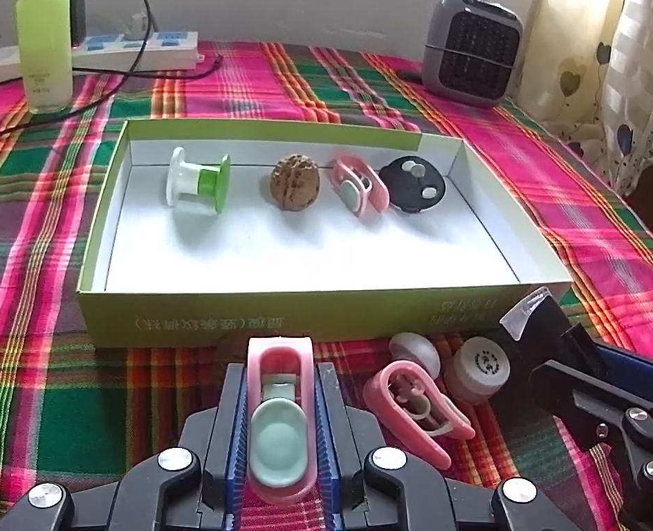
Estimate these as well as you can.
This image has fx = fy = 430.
Find which of the point at 446,472 and the point at 572,34 lies farther from the camera. Reply in plain English.
=> Farther: the point at 572,34
How far does the camera sit from the point at 313,275 (millimeters)? Reply in plain English.
=> That's 222 millimeters.
For the point at 608,487 and the point at 81,210, which is farther from the camera? Reply in plain English.
=> The point at 81,210, I'd say.
Checking: how far is the point at 422,89 from my camera right now (millimeters)? Reply in plain English.
=> The camera is 493 millimeters from the point at 422,89.
How far does the point at 297,193 lie from the point of view of this shot (millimeters)? Reply in plain English.
=> Close to 239 millimeters.
